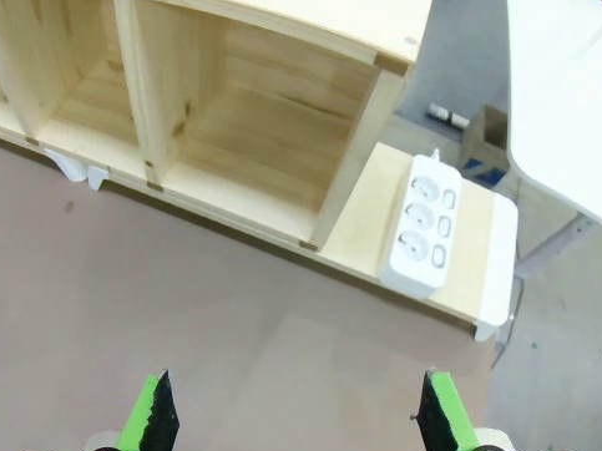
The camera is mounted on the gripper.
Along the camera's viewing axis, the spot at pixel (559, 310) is 166 cm out.
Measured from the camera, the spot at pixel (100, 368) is 46 cm away.
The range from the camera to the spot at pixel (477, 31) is 248 cm.
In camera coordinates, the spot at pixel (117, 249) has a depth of 53 cm.
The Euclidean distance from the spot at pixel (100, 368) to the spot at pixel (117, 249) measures 15 cm.
